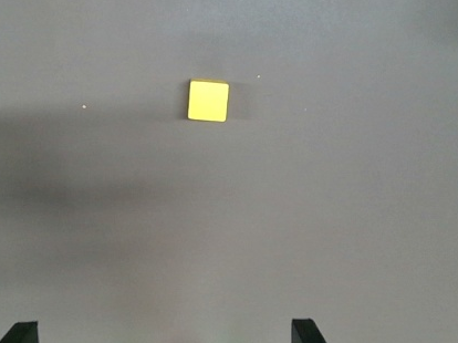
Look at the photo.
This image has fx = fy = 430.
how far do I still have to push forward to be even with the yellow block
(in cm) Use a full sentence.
The remaining forward travel before the fingers are even with the yellow block is 41.2 cm.
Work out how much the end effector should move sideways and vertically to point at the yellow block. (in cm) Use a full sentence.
Along its own axes, the gripper should go toward the yellow block by 3.2 cm right and 11.6 cm up.
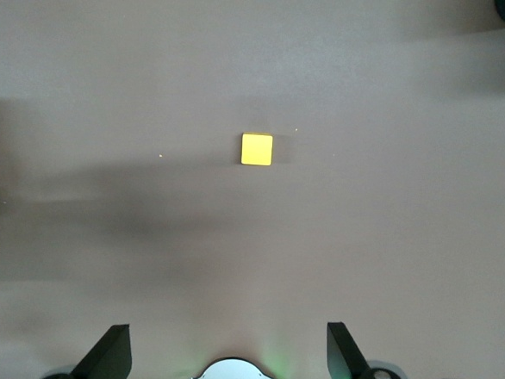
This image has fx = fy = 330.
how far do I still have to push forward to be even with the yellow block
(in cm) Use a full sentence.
The remaining forward travel before the fingers are even with the yellow block is 41.1 cm.
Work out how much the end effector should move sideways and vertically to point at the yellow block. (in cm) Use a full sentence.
Along its own axes, the gripper should go toward the yellow block by 2.2 cm right and 12.0 cm up.
